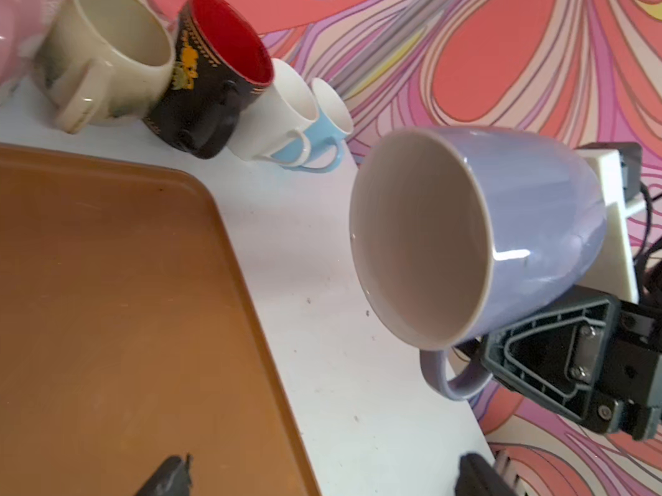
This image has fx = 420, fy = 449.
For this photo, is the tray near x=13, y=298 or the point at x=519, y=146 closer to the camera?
The point at x=519, y=146.
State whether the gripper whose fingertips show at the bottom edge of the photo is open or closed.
It is open.
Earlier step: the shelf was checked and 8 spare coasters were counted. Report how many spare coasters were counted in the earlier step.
8 spare coasters were counted.
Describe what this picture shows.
A lavender mug is held by a black mechanical gripper above a white table with a brown tray and a row of mugs, against a colourful swirly patterned background.
